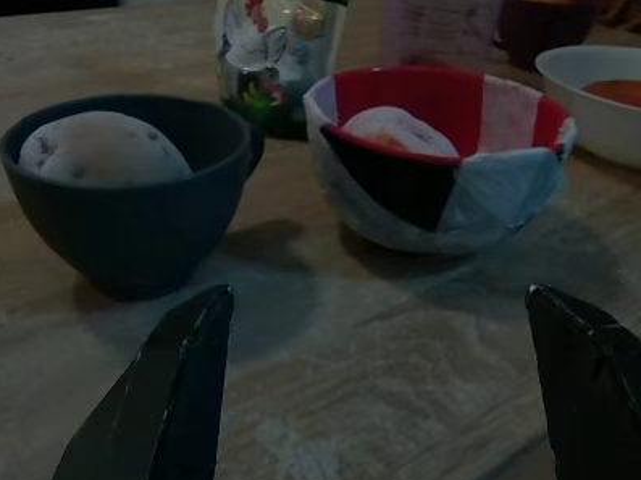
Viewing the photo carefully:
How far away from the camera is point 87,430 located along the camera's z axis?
74mm

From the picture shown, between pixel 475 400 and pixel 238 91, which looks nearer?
pixel 475 400

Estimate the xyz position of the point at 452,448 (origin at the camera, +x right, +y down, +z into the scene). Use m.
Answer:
(0.046, 0.071, 0.220)

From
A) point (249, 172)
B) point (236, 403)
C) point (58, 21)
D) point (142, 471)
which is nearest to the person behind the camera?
point (142, 471)

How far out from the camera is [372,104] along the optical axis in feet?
1.173

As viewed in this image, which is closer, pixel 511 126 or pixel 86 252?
pixel 86 252

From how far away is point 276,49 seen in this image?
0.410m

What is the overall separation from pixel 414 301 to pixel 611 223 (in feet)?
0.493

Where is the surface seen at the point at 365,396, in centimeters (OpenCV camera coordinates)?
(1.7, 5.8, 23.7)

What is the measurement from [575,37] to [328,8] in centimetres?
31.1

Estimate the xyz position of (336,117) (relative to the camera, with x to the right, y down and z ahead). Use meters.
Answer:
(0.009, -0.065, 0.344)

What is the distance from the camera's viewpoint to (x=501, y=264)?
321 millimetres

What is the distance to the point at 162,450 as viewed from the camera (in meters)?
0.072

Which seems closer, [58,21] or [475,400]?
[475,400]

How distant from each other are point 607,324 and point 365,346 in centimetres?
17.5

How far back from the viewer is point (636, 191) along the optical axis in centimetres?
40.5

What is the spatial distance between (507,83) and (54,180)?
237 millimetres

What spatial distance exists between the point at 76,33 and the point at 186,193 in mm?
457

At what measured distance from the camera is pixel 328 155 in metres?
0.289

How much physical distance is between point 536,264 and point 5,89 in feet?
1.270

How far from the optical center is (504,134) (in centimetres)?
34.7

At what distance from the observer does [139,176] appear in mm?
248

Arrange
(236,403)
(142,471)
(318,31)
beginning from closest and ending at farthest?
(142,471) → (236,403) → (318,31)
